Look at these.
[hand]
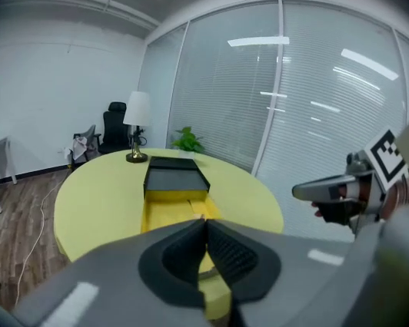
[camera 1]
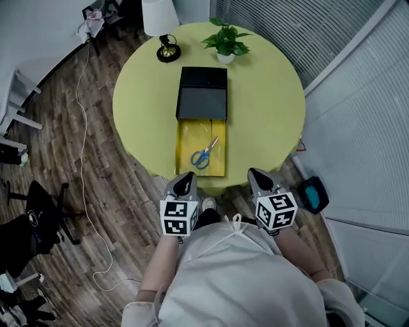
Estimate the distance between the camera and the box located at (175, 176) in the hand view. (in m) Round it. 0.41 m
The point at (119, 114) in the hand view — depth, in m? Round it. 1.66 m
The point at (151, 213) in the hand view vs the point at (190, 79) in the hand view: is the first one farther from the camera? Nope
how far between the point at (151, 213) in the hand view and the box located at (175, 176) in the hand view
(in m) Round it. 0.16 m
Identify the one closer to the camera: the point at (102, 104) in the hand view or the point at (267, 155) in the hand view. The point at (267, 155) in the hand view
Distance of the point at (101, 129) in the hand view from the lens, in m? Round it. 1.63 m
